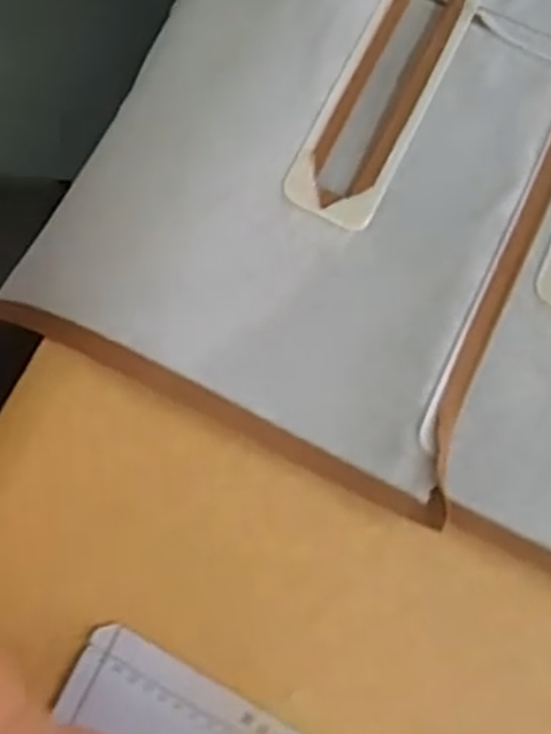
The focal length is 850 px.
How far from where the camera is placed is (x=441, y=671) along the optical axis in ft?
0.889

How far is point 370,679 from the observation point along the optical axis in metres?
0.269

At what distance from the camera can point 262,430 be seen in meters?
0.276

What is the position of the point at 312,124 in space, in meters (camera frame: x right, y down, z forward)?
(0.013, -0.086, 0.293)

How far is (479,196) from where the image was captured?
28.9 cm

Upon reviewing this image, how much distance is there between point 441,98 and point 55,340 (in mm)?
158

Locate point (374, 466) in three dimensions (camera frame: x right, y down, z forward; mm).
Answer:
(30, 29, 276)

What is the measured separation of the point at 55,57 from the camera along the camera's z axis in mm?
1151

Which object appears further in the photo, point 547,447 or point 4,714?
point 547,447

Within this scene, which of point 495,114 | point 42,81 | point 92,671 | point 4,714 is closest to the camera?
point 4,714

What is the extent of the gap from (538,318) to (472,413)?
1.53 inches

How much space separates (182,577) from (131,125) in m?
0.168

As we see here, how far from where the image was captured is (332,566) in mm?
273

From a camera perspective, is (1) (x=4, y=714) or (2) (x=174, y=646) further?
(2) (x=174, y=646)

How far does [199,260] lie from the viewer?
0.939 ft

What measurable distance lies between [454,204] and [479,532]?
0.340 feet

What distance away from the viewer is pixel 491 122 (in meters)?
0.295

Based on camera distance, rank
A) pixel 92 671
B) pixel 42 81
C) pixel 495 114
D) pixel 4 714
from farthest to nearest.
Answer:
pixel 42 81, pixel 495 114, pixel 92 671, pixel 4 714

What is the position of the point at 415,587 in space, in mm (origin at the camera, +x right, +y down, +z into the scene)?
(41, 63, 274)

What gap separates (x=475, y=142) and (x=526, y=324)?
6.4 cm

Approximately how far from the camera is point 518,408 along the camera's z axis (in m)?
0.283

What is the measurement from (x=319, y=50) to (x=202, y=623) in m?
0.194

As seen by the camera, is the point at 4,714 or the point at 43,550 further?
the point at 43,550
